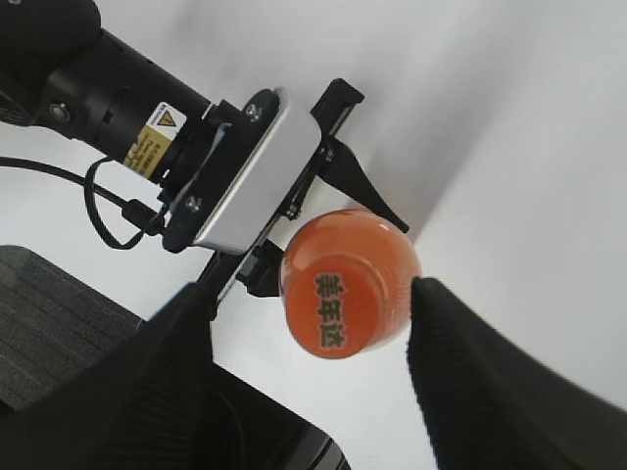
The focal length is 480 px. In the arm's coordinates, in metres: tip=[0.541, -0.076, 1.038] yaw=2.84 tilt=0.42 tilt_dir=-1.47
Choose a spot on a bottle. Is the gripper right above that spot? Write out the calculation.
Bottle: pixel (349, 266)
Where the gripper would land: (321, 302)
Gap right in the picture ≈ 0.007 m
Gap up in the picture ≈ 0.010 m
Picture right, in the arm's axes = (cos(yaw), sin(yaw)) = (cos(2.84), sin(2.84)) = (-0.955, 0.297)
Picture up, in the arm's axes = (-sin(yaw), cos(yaw)) = (-0.297, -0.955)
Move = gap right × picture right + gap up × picture up = 0.007 × (-0.955, 0.297) + 0.010 × (-0.297, -0.955) = (-0.010, -0.007) m
Goal = tip + move = (0.541, -0.076) + (-0.010, -0.007) = (0.531, -0.083) m
Length of the move = √((-0.010)² + (-0.007)²) = 0.012 m
Lined up (within 0.02 m)? 0.012 < 0.02, so yes
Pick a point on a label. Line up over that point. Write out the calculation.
Label: pixel (167, 121)
Where the gripper would land: (321, 302)
Gap right in the picture ≈ -0.089 m
Gap up in the picture ≈ 0.069 m
Picture right, in the arm's axes = (cos(yaw), sin(yaw)) = (cos(2.84), sin(2.84)) = (-0.955, 0.297)
Picture up, in the arm's axes = (-sin(yaw), cos(yaw)) = (-0.297, -0.955)
Move = gap right × picture right + gap up × picture up = -0.089 × (-0.955, 0.297) + 0.069 × (-0.297, -0.955) = (0.065, -0.092) m
Goal = tip + move = (0.541, -0.076) + (0.065, -0.092) = (0.606, -0.168) m
Length of the move = √(0.065² + (-0.092)²) = 0.113 m
Lined up before the move (within 0.02 m)? 0.113 ≥ 0.02, so no
